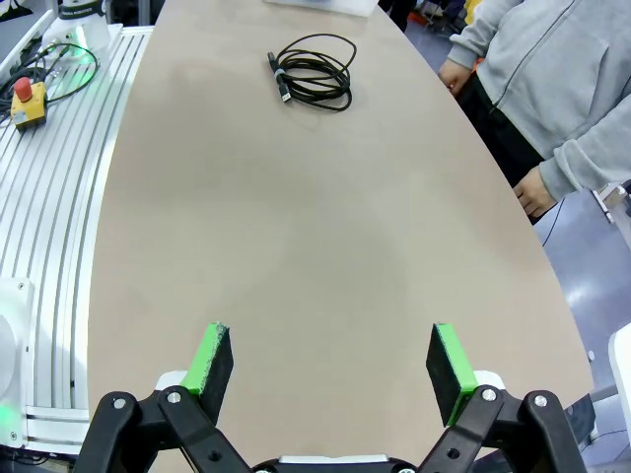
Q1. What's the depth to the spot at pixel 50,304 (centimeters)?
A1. 40.0 centimetres

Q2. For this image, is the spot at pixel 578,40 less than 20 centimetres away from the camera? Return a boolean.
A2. false

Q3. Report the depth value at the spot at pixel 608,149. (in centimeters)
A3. 47.5 centimetres

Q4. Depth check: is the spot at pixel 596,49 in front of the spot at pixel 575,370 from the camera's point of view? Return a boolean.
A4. false

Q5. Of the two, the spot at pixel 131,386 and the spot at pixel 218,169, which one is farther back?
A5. the spot at pixel 218,169

